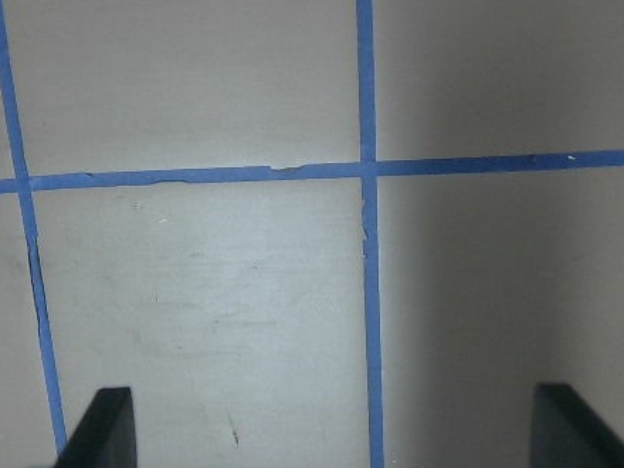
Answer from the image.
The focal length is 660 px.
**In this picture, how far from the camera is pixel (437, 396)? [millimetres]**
Around 455 mm.

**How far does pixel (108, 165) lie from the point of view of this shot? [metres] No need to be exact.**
Somewhere near 0.44 m.

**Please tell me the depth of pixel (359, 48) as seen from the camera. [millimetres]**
About 406 mm from the camera.

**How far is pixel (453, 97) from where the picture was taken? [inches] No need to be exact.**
Pixel (453, 97) sits about 16 in away.

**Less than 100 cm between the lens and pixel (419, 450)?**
Yes.

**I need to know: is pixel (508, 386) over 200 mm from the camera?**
Yes.

